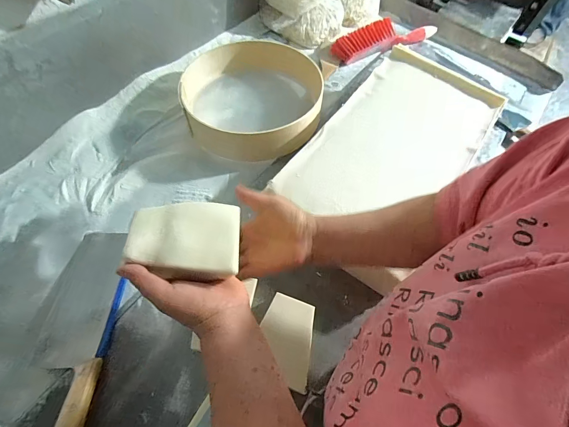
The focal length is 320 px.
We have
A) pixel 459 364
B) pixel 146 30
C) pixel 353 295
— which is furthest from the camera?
pixel 146 30

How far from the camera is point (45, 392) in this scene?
41.7cm

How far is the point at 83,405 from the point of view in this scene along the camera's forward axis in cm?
39.6

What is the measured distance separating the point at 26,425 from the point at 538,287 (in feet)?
1.834

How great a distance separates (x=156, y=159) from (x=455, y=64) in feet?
2.569

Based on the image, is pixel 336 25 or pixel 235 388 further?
pixel 336 25

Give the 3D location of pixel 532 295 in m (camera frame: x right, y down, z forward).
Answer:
(0.133, 0.044, 0.171)

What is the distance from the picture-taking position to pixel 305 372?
1.461 ft

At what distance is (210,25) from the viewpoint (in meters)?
0.841

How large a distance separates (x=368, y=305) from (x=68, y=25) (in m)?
0.697

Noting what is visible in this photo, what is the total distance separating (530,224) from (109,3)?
72.4cm

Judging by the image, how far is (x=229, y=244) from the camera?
335 mm

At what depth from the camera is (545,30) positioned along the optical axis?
6.675 feet

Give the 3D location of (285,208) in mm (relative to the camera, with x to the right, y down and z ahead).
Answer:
(2, -6, 393)

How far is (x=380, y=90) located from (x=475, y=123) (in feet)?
0.639

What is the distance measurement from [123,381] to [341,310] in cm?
32.2

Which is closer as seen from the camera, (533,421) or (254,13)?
(533,421)

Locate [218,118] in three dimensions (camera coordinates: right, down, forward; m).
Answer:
(-0.142, -0.206, 0.688)

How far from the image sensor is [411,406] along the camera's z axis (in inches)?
7.96

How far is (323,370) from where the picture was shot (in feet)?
1.491

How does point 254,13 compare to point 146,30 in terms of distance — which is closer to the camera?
point 146,30

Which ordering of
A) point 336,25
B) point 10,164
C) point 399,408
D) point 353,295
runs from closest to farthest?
point 399,408 < point 353,295 < point 10,164 < point 336,25

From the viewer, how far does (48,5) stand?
510mm
